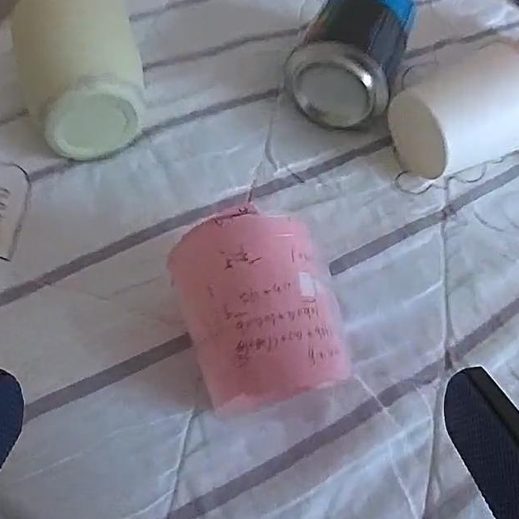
To reach the pale green jar at <82, 64>, the white paper cup at <478, 109> would have to move horizontally in the image, toward the left.
Left/right direction to push the white paper cup at <478, 109> to the pink cup at <263, 313>: left.
The way the white paper cup at <478, 109> must go, vertically in the frame, to land at the pink cup at <263, 313> is down.
